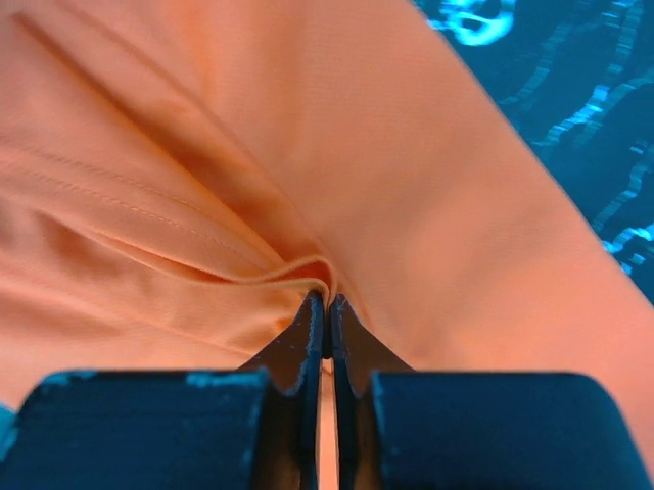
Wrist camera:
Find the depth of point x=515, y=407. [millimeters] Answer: 32
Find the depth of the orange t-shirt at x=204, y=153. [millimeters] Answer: 146
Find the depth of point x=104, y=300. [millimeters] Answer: 156
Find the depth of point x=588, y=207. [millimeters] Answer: 178
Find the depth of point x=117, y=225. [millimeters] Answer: 144
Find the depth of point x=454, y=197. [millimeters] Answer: 163
